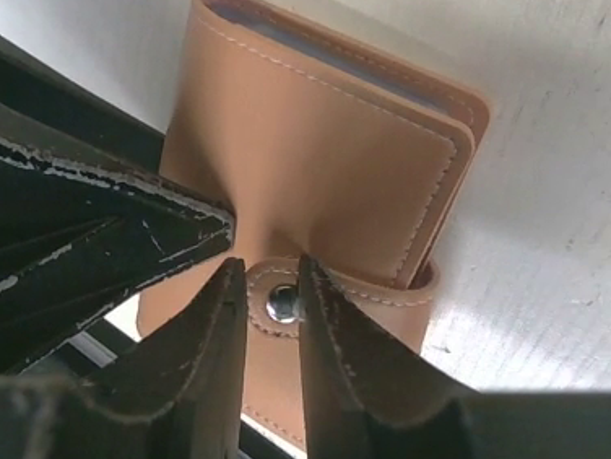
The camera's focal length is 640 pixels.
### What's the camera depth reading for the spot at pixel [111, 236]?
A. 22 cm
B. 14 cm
B

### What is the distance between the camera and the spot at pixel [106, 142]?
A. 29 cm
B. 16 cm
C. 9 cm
B

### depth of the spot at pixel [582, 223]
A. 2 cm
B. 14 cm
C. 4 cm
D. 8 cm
B

